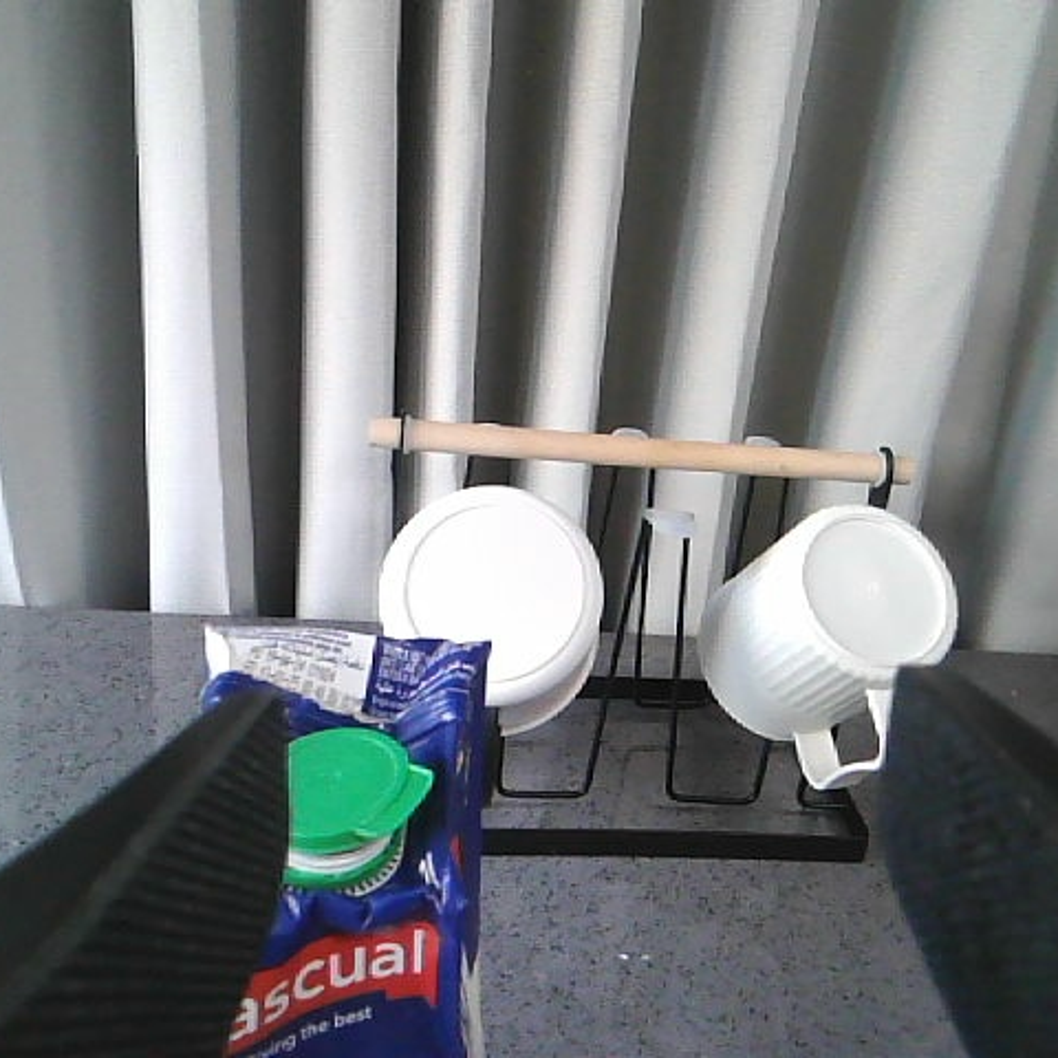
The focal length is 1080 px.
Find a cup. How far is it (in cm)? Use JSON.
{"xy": [810, 633], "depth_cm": 42.0}
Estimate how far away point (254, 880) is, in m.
0.098
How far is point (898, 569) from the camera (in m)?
0.440
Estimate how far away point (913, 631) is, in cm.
42.7
